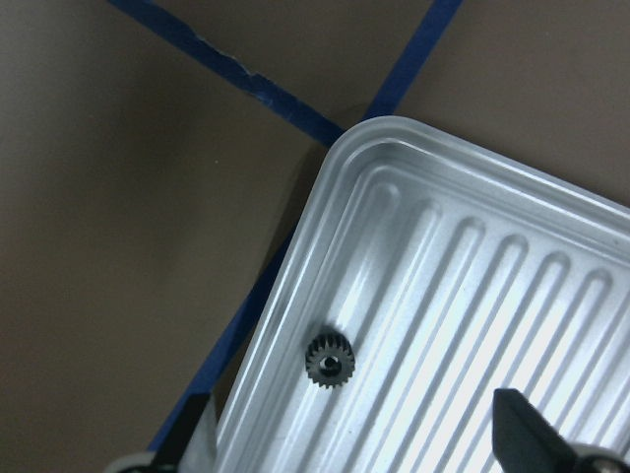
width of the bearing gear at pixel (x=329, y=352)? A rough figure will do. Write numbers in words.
two centimetres

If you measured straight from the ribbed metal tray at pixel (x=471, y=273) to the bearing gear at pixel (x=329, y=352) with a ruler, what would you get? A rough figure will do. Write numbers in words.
seven centimetres

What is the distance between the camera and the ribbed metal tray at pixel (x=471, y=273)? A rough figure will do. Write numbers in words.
twenty centimetres

